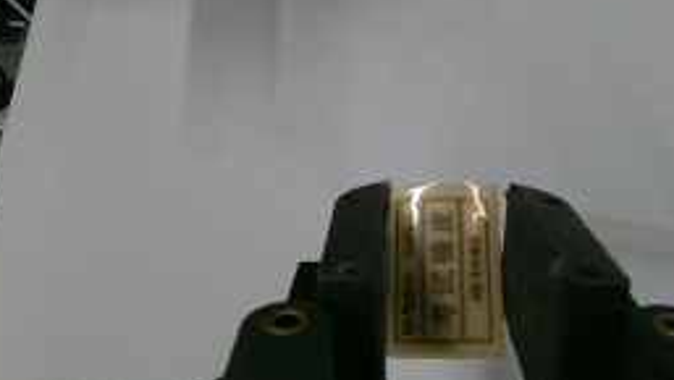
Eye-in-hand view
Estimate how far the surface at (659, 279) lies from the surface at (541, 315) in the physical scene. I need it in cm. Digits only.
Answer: 14
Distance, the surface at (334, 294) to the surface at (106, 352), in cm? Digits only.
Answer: 16
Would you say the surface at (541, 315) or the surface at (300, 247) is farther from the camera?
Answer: surface at (300, 247)
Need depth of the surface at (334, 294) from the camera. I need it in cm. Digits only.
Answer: 7
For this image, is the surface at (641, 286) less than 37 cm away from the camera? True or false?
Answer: True.
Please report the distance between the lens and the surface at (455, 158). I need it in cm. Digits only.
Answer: 22
